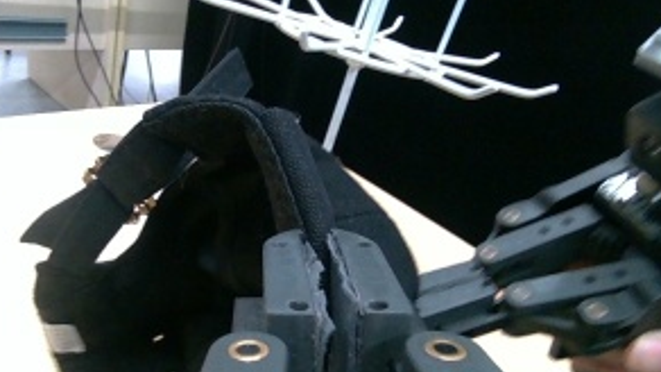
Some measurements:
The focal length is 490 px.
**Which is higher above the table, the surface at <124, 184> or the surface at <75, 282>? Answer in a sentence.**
The surface at <124, 184> is higher.

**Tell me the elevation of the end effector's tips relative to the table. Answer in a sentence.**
The tips are 188 millimeters up.

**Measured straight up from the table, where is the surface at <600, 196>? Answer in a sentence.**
It's 198 millimeters up.

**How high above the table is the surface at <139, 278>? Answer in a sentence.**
It's 101 millimeters up.

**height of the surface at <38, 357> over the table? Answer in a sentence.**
It's 0 millimeters up.

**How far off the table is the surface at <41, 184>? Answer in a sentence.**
It's 0 millimeters up.

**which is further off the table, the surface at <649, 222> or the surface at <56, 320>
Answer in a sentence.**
It's the surface at <649, 222>.

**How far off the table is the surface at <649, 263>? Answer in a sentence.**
Its height is 191 millimeters.

